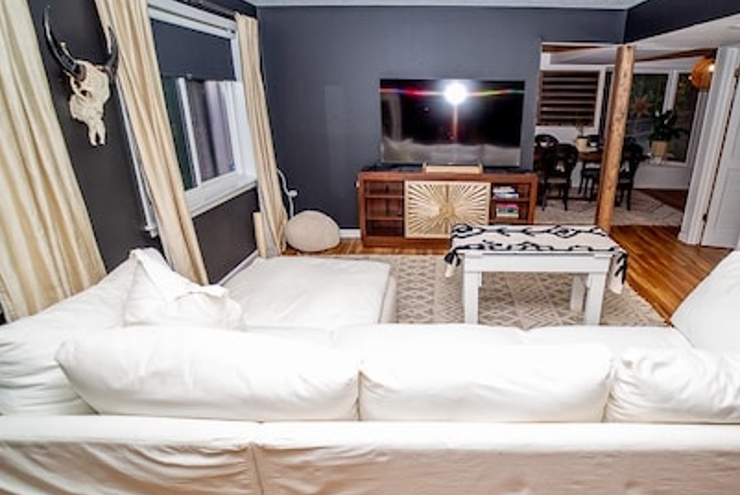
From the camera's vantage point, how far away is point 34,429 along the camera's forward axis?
1337 millimetres

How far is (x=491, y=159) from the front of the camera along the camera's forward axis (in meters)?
4.76

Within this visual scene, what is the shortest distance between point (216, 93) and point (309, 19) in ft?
3.90

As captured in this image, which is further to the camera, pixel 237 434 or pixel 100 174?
pixel 100 174

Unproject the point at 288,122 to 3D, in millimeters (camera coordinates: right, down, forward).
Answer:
(-786, -1268, 4935)

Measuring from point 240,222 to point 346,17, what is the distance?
7.27 feet

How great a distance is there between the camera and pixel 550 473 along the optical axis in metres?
1.13

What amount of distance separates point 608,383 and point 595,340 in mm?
773

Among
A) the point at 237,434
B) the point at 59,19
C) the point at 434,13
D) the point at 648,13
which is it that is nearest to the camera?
the point at 237,434

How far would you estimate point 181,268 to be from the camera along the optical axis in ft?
9.83

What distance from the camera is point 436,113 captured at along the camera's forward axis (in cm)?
470

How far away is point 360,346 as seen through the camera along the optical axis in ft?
5.83

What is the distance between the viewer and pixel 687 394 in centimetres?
109

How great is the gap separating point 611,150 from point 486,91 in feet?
4.51

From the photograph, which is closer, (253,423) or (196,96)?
(253,423)

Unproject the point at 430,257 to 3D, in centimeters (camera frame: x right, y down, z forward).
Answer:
(64, 12, 440)

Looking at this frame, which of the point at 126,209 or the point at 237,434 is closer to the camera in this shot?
the point at 237,434

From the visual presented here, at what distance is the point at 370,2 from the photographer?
4375 mm

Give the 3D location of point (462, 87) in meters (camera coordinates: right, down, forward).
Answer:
(0.97, -1.59, 4.58)

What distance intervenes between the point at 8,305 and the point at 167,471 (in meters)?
1.09

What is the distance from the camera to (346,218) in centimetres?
511

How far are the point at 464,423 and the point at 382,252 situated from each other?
11.4 ft

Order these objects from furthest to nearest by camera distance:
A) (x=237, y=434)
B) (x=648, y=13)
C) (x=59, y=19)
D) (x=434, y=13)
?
(x=434, y=13), (x=648, y=13), (x=59, y=19), (x=237, y=434)
